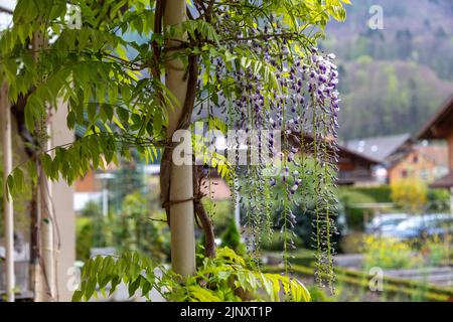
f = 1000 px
Input: Of pixel 309,127 and the vertical post near 44,211, which lies nearer to the camera?
Output: Pixel 309,127
Input: Tell me if pixel 172,55 is nearer to the camera than 20 feet. Answer yes or no.
Output: Yes
Input: Has pixel 141,264 got more than 6.2 feet of space between it and the camera? Answer yes or no.
Output: Yes
Input: What distance is there between the vertical post near 44,211 and pixel 309,127 (feet)?
Output: Roughly 6.5 feet
Input: Give me the range from the camera to pixel 260,131. Answer in feet.
Output: Roughly 11.1 feet
